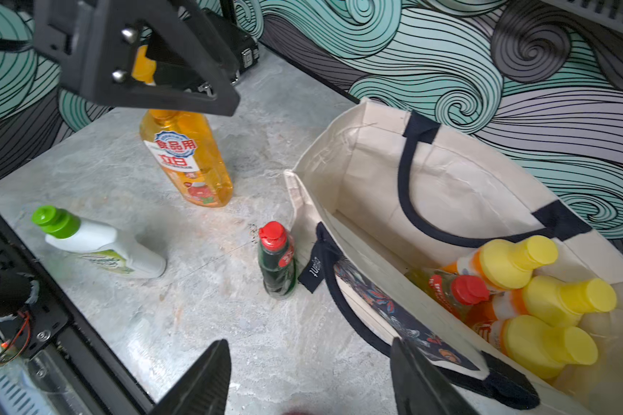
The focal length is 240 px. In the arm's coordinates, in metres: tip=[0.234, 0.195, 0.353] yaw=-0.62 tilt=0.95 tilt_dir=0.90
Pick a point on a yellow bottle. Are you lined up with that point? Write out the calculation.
Yellow bottle: pixel (503, 261)
Where the gripper would land if lowered straight down: (291, 352)
Error right in the image ≈ 0.222 m
Error up in the image ≈ 0.083 m
Image right, in the arm's axes = (cos(yaw), sin(yaw)) = (cos(-0.62), sin(-0.62)) = (0.814, -0.581)
Image up, in the arm's axes = (-sin(yaw), cos(yaw)) = (0.581, 0.814)
Move = error right · image right + error up · image up = 0.222 · (0.814, -0.581) + 0.083 · (0.581, 0.814) = (0.229, -0.061) m
Target = tip + move = (0.234, 0.195) + (0.229, -0.061) = (0.463, 0.134) m
Distance to move = √(0.229² + (-0.061)²) = 0.237 m
Lined up (within 0.02 m)? 0.237 ≥ 0.02, so no
